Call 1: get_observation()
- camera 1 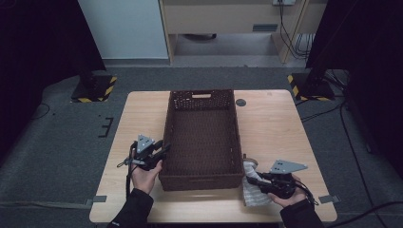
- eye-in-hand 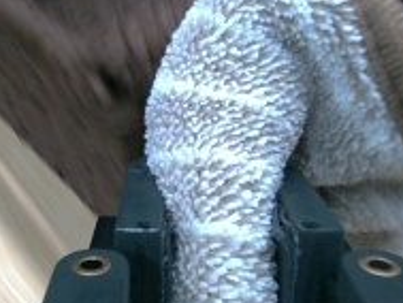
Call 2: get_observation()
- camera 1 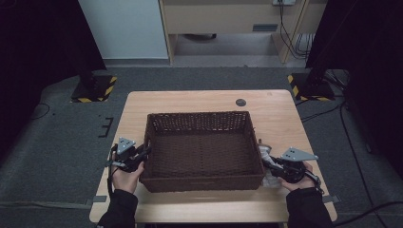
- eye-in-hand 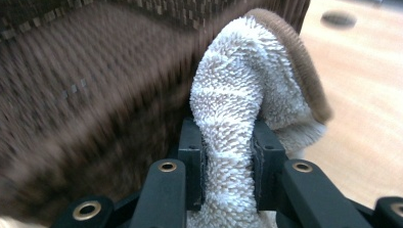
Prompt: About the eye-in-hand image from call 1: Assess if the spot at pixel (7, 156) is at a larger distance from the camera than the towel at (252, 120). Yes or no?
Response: Yes

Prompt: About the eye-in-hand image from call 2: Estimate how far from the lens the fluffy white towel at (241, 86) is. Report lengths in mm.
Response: ~89 millimeters

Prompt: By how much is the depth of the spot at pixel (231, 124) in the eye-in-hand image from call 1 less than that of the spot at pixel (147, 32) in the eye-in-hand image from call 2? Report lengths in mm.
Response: 224 millimeters

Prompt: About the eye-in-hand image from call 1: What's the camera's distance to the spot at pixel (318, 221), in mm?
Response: ~75 millimeters

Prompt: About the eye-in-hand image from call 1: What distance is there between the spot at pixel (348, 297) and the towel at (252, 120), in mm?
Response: ~33 millimeters

